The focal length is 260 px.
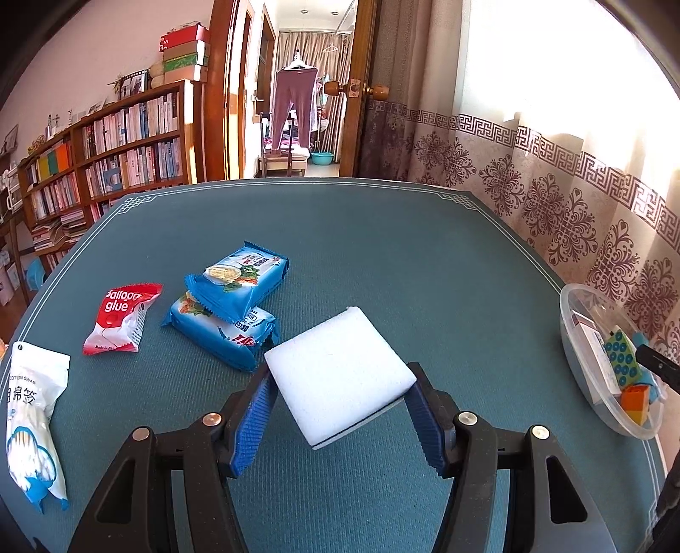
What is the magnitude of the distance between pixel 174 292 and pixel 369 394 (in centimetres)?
20.8

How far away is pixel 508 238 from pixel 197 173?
143.5cm

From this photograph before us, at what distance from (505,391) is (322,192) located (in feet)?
1.245

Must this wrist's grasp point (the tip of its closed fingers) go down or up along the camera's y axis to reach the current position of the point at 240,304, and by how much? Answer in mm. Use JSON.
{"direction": "up", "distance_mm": 31}

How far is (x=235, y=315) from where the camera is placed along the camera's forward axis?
153 mm

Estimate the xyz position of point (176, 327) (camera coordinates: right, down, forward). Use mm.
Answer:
(-126, 22, 171)

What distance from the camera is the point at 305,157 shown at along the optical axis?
301.1cm

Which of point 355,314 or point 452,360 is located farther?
point 452,360

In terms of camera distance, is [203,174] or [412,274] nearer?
[412,274]

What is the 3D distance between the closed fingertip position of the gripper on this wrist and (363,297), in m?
0.109

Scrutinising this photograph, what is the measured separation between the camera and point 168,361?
0.521 feet

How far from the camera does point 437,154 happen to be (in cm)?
76.0

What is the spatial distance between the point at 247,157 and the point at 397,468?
117.34 inches

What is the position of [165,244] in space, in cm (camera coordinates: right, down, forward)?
(-21.8, -6.7, 26.5)

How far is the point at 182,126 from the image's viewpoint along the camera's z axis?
0.851 m

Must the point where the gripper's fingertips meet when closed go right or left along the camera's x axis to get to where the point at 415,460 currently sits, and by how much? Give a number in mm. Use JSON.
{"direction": "right", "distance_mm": 44}

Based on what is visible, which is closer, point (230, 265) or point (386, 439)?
point (386, 439)

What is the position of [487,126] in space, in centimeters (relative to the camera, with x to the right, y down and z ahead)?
(35.9, -42.3, 46.5)

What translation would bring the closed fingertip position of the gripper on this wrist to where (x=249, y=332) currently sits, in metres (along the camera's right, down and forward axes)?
(-0.061, -0.013, 0.034)

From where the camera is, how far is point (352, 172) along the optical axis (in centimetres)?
68.7

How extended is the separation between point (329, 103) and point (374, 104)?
3681mm

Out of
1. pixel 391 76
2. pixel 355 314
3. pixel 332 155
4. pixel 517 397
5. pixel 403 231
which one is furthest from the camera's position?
pixel 332 155

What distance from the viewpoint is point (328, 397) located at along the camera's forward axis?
0.311ft

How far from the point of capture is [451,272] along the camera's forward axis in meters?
0.278

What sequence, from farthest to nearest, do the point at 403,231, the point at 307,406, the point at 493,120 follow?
1. the point at 493,120
2. the point at 403,231
3. the point at 307,406

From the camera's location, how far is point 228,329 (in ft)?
0.528

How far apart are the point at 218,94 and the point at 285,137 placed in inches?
71.27
